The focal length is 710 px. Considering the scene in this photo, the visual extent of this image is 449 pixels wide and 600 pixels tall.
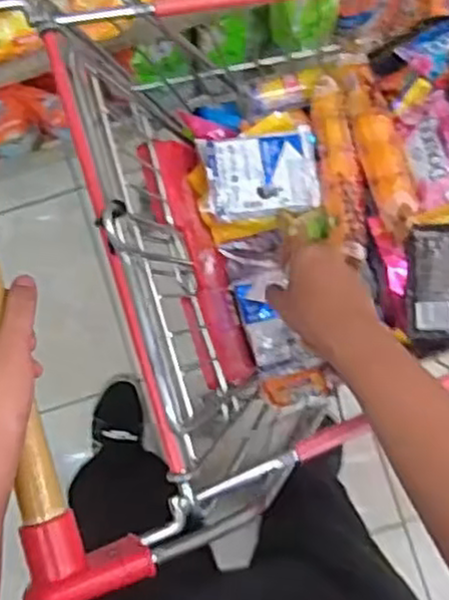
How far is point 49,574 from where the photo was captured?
0.45m

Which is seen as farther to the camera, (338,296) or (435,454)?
(338,296)

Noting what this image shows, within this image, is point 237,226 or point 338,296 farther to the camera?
point 237,226

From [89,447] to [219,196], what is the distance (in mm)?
803

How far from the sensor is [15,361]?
1.409 ft

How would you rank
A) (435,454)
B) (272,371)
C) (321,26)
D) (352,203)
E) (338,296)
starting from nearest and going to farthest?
1. (435,454)
2. (338,296)
3. (352,203)
4. (272,371)
5. (321,26)

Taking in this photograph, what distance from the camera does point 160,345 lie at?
0.54m

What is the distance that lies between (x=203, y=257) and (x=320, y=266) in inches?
8.42

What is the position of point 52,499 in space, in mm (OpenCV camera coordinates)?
(-111, 128, 466)

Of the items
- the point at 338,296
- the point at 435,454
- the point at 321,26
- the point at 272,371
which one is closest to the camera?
the point at 435,454

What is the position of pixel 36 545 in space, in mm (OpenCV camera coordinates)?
(-118, 152, 451)

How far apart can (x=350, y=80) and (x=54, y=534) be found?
54.6 centimetres

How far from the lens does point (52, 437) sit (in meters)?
1.38

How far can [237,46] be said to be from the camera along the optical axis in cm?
112.4

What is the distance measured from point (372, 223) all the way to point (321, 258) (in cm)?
18.8

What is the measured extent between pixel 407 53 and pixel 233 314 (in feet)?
1.10

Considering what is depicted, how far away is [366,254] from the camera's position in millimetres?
751

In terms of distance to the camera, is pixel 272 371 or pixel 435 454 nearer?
pixel 435 454

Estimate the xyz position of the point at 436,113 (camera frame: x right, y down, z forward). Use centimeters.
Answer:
(21.3, -18.8, 72.0)

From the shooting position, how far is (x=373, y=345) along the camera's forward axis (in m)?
0.52

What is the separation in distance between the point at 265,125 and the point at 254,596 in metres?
0.47

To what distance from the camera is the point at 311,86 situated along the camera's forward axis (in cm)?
79.3

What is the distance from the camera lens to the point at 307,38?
1157mm
